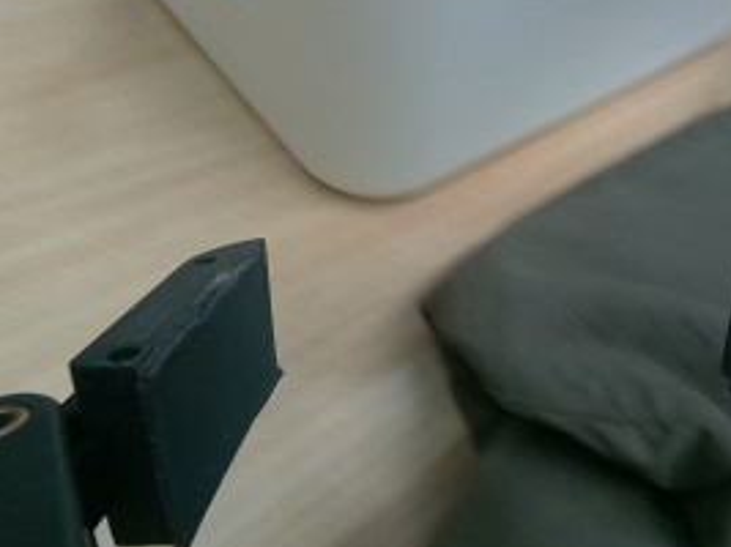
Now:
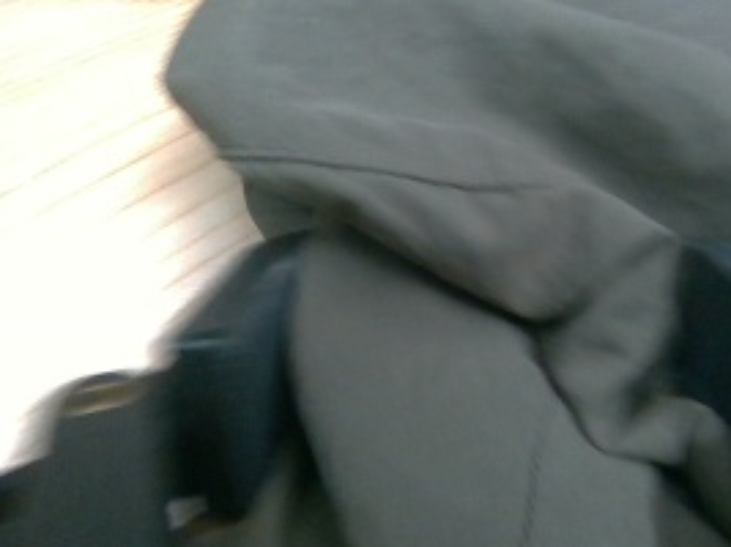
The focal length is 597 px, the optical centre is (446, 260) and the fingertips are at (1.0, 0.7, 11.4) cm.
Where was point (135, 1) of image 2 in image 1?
[355, 211]
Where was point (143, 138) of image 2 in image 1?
[353, 337]
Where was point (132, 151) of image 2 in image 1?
[343, 348]
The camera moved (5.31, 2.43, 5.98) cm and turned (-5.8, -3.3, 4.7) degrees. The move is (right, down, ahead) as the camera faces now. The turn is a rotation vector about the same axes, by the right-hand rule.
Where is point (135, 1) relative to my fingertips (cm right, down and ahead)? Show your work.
Match in image 1: (355, 211)
Lens distortion: small
Corrected for the turn = (355, 211) rotated by (5.8, 3.3, -4.7) degrees = (383, 156)
Shift in x = 383 - 135 = 248 px
Pixels from centre = 383 - 446 = -63 px
Depth = (focal length × move right - pixels from centre × move ahead) / shift = (597 × 5.31 - (-63) × 5.98) / 248 = (3170.07 - (-376.74)) / 248 = 3546.81 / 248 = 14.3 cm
Right of the camera = (x - centre x) × depth / focal length = (135 - 446) × 14.3 / 597 = -7.4 cm
Down from the camera = (y - centre y) × depth / focal length = (1 - 260) × 14.3 / 597 = -6.2 cm
From the fingertips = (right, down, depth) - fingertips = (-7.4, -6.2, 14.3) - (1.0, 0.7, 11.4) = (-8.4, -6.9, 2.9) cm
Between the fingers? no
